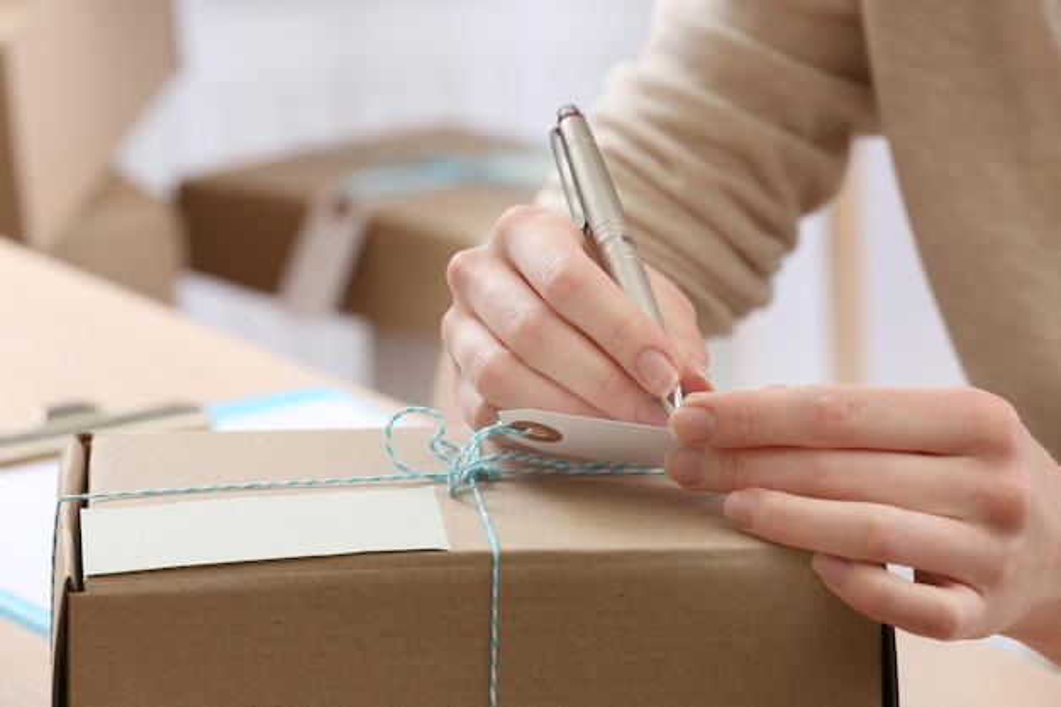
Question: is the pen clip at <568, 178> closer than 60 cm to the camera
[A] Yes [B] No
Answer: B

Question: What is the distance between the background cardboard box at <395, 231> and the pen clip at <568, 178>, measured point to point?
[A] 117.1 cm [B] 39.9 cm [C] 81.8 cm [D] 57.2 cm
Answer: C

Question: Find the distance between the background cardboard box at <395, 231> and the camera.
[A] 84.5 cm [B] 172.4 cm
Answer: B

Question: Work out whether the silver pen at <600, 214> or the white paper tag at <258, 529> is the more distant one.
[A] the silver pen [B] the white paper tag
Answer: A

Question: How far is the white paper tag at <258, 529> to the silver pen at <600, 214>?
[A] 43.9 cm [B] 29.1 cm [C] 12.8 cm [D] 19.3 cm
Answer: D

Question: Estimate the distance between the camera and the surface at <0, 509>.
[A] 203.7 cm [B] 97.9 cm [C] 141.2 cm [D] 293.9 cm
Answer: B

Question: Camera distance of the surface at <488, 394>?
[A] 84.6 cm [B] 59.8 cm
Answer: A

Question: The surface at <27, 60> and the surface at <627, 529>: which of them is farther from the lens?
[A] the surface at <27, 60> [B] the surface at <627, 529>
Answer: A

